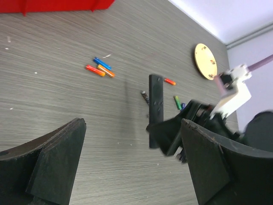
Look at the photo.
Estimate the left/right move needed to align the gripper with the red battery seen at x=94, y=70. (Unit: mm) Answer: left: 84
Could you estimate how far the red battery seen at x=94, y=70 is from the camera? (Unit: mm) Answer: 356
